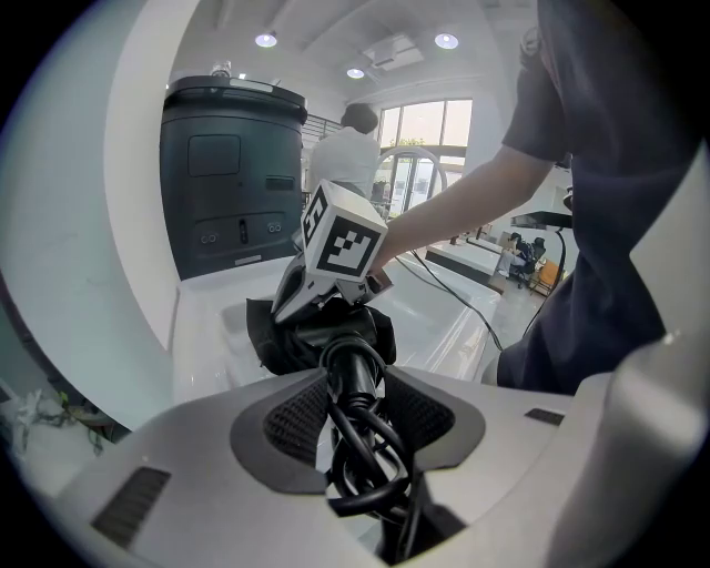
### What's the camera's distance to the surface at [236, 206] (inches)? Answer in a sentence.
In camera coordinates, the surface at [236, 206] has a depth of 17.7 in.

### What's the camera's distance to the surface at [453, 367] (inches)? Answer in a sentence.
In camera coordinates, the surface at [453, 367] has a depth of 8.7 in.

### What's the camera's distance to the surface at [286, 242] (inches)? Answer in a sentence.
In camera coordinates, the surface at [286, 242] has a depth of 25.6 in.

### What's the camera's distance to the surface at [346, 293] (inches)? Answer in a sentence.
In camera coordinates, the surface at [346, 293] has a depth of 7.7 in.

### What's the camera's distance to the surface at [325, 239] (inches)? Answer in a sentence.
In camera coordinates, the surface at [325, 239] has a depth of 5.6 in.

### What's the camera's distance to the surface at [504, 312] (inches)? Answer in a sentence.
In camera coordinates, the surface at [504, 312] has a depth of 80.3 in.

